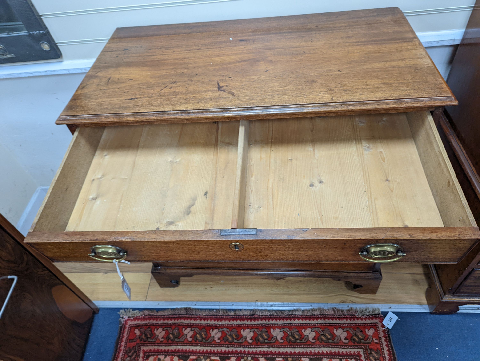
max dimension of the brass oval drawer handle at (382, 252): 90 millimeters
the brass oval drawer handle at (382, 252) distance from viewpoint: 780 millimeters
